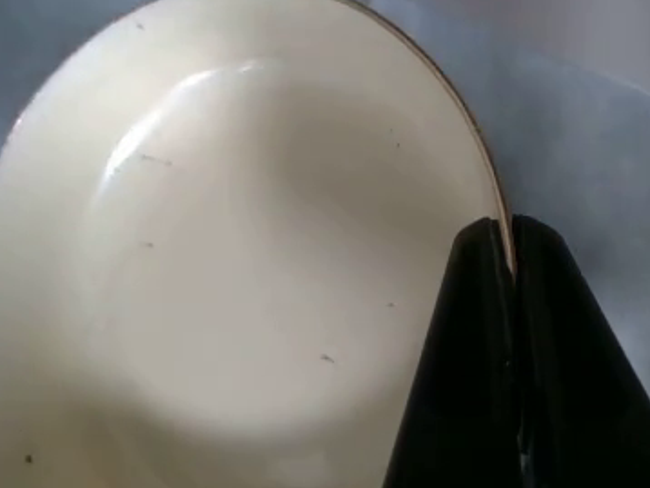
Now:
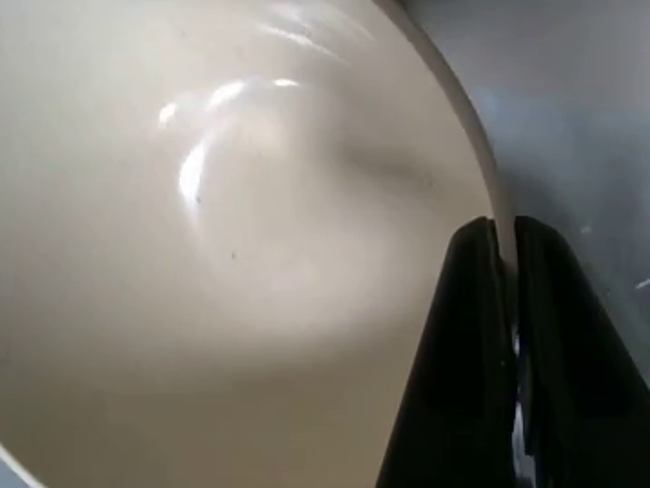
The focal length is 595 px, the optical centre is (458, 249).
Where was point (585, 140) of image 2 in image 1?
[503, 81]
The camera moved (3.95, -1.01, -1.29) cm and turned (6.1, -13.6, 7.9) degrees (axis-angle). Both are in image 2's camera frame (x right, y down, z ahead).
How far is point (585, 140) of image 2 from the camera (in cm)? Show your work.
In image 1: (503, 81)
Lens distortion: small
Corrected for the turn = (503, 81) rotated by (-6.1, 13.6, -7.9) degrees = (627, 128)
Parallax in x = 627 - 585 = 42 px
Pixels from centre = 627 - 458 = 169 px
Depth = (focal length · move right - pixels from centre · move ahead) / parallax = (595 · 3.95 - 169 · (-1.29)) / 42 = (2350.25 - (-218.01)) / 42 = 2568.26 / 42 = 61.1 cm
